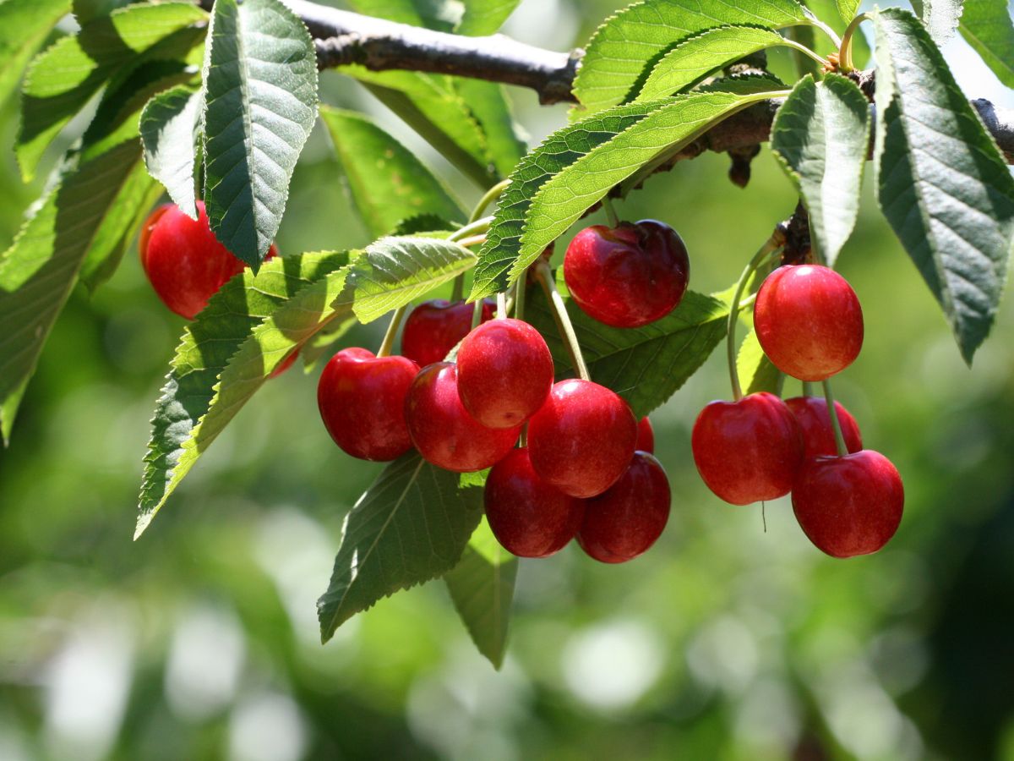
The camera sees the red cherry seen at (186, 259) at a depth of 31 centimeters.
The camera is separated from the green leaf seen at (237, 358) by 27 centimeters.
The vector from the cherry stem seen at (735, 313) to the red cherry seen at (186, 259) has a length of 11 centimeters.
